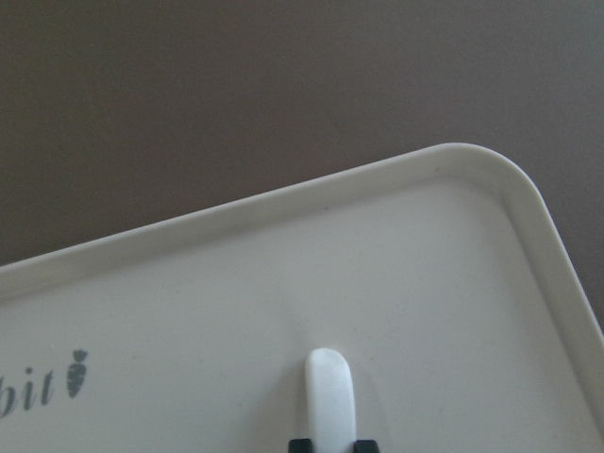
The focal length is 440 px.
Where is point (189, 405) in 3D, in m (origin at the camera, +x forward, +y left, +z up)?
(0.166, 0.043, -0.067)

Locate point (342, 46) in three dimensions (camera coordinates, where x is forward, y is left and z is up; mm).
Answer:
(206, -19, 86)

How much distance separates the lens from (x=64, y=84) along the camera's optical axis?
0.647 feet

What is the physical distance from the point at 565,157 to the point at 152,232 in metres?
0.18

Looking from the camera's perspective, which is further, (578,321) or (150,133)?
(150,133)

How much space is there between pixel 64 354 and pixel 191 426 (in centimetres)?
5.6

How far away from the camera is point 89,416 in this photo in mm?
164

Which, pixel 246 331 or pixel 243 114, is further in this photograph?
pixel 243 114

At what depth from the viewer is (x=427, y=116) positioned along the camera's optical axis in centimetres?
19.9

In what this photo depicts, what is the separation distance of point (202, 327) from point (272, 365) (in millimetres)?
31

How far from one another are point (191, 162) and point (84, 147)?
0.154 ft

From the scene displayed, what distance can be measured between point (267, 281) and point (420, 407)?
0.08 metres

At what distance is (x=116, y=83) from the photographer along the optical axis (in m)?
0.20

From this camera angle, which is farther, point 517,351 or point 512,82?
point 512,82

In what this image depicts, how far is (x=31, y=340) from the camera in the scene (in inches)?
6.68

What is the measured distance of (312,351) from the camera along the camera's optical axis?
169mm

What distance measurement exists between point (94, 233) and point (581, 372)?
20.3cm

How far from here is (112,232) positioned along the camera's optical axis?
18.2 centimetres

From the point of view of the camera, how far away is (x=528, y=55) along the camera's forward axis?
20.8 cm

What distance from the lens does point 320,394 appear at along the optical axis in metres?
0.16

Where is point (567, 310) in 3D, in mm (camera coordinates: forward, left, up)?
(174, -106, -33)
